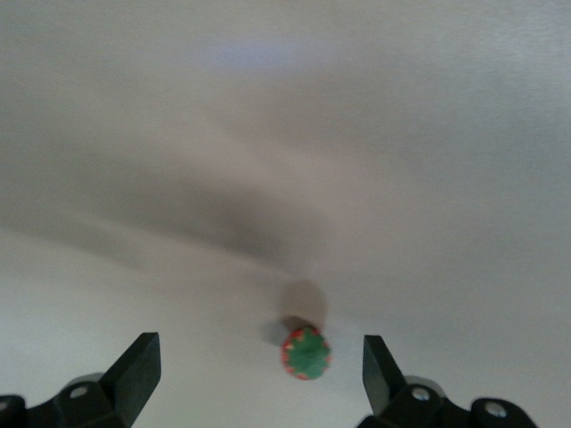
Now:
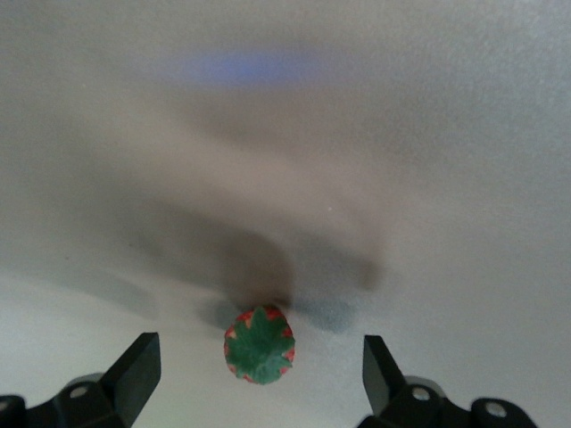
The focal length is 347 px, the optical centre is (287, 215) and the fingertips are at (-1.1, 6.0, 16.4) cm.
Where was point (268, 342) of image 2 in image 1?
[313, 351]
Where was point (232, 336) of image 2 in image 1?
[288, 348]
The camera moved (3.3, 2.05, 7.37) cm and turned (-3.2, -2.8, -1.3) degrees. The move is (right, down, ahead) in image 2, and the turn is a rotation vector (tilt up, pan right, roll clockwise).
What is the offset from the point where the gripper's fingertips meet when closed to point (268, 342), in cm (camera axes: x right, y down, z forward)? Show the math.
Match in image 1: (313, 351)
Lens distortion: small
With the camera's turn undone = (313, 351) rotated by (3.2, 2.8, 1.3) degrees = (327, 330)
Disparity in x = 327 − 268 = 59 px
Pixels from centre = 327 − 287 = 40 px
Depth = (focal length × move right − pixels from centre × move ahead) ÷ disparity = (347 × 3.3 − 40 × 7.37) ÷ 59 = (1145.1 − 294.8) ÷ 59 = 850.3 ÷ 59 = 14.4 cm
Right of the camera = (x − centre x) × depth ÷ focal length = (268 − 287) × 14.4 ÷ 347 = -0.8 cm
Down from the camera = (y − centre y) × depth ÷ focal length = (342 − 215) × 14.4 ÷ 347 = 5.3 cm
From the fingertips = (right, down, depth) − fingertips = (-0.8, 5.3, 14.4) − (-1.1, 6.0, 16.4) = (0.3, -0.7, -2.0) cm
Between the fingers? yes
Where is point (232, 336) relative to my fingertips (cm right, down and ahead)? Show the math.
Match in image 1: (288, 348)
Lens distortion: small
With the camera's turn undone = (288, 348) rotated by (3.2, 2.8, 1.3) degrees = (302, 327)
Disparity in x = 302 − 232 = 70 px
Pixels from centre = 302 − 287 = 15 px
Depth = (focal length × move right − pixels from centre × move ahead) ÷ disparity = (347 × 3.3 − 15 × 7.37) ÷ 70 = (1145.1 − 110.55) ÷ 70 = 1034.55 ÷ 70 = 14.8 cm
Right of the camera = (x − centre x) × depth ÷ focal length = (232 − 287) × 14.8 ÷ 347 = -2.3 cm
Down from the camera = (y − centre y) × depth ÷ focal length = (336 − 215) × 14.8 ÷ 347 = 5.2 cm
From the fingertips = (right, down, depth) − fingertips = (-2.3, 5.2, 14.8) − (-1.1, 6.0, 16.4) = (-1.2, -0.8, -1.6) cm
Between the fingers? yes
